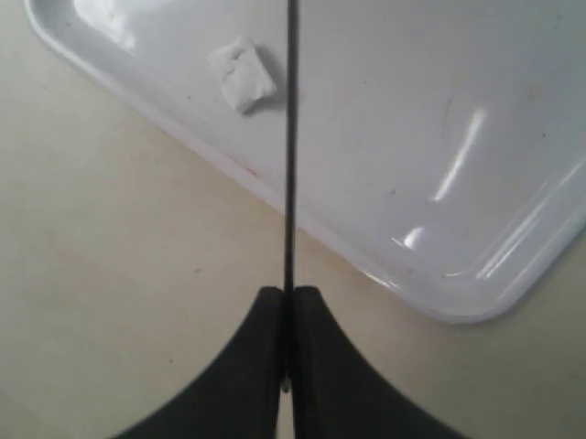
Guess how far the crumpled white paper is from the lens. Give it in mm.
202 mm
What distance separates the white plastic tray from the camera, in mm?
196 mm
